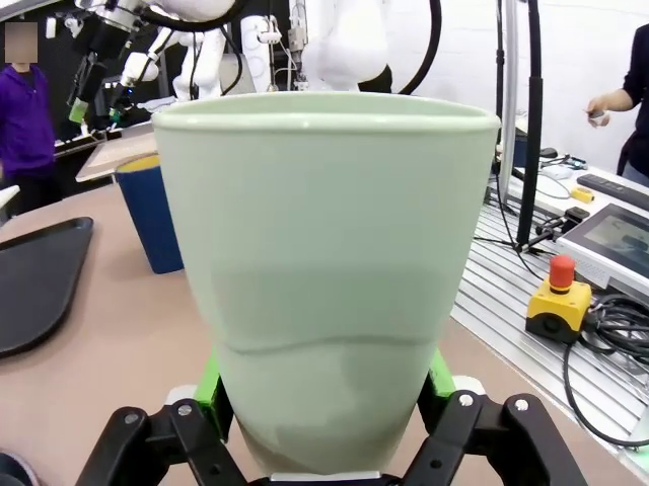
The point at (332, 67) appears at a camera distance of 614 mm.
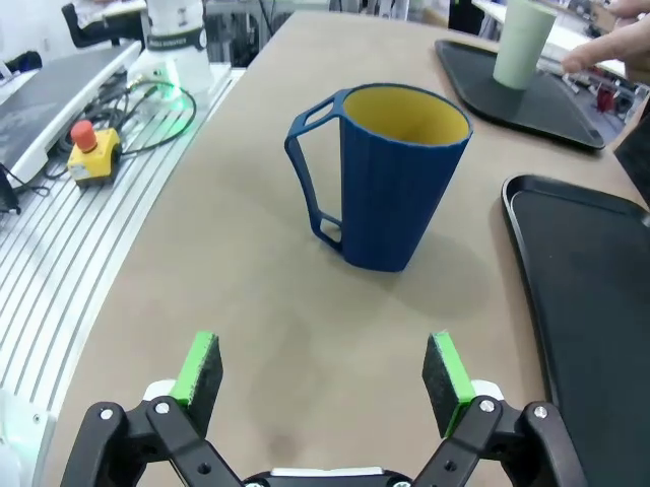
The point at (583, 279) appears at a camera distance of 276 mm.
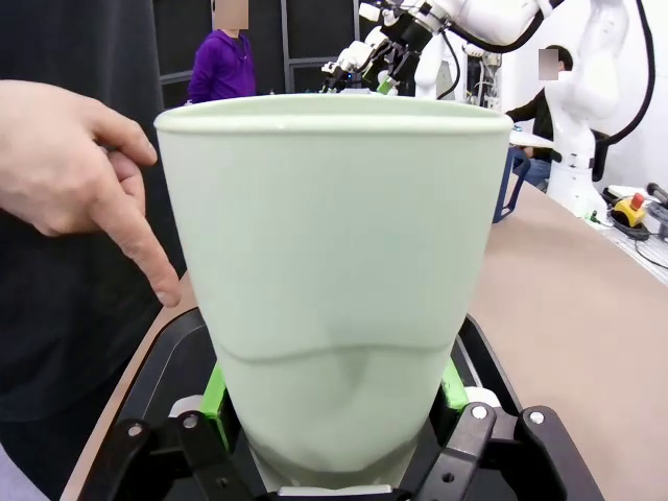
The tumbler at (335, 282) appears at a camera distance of 68 mm.
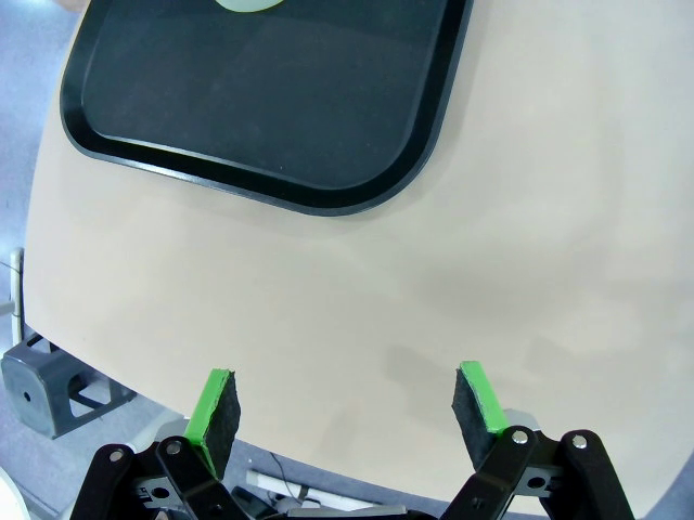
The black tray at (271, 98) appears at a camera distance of 208 mm.
